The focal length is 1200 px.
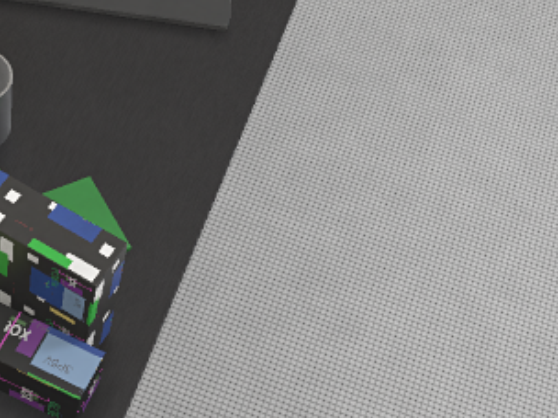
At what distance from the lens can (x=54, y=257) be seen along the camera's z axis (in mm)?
1142

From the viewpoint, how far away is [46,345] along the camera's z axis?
1222mm

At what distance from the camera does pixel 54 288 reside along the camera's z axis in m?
1.181

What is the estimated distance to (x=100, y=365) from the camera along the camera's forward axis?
1.239 metres

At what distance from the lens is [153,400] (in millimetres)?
2288

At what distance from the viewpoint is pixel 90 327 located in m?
1.215

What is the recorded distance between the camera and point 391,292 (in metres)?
2.536

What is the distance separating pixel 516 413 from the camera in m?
2.445
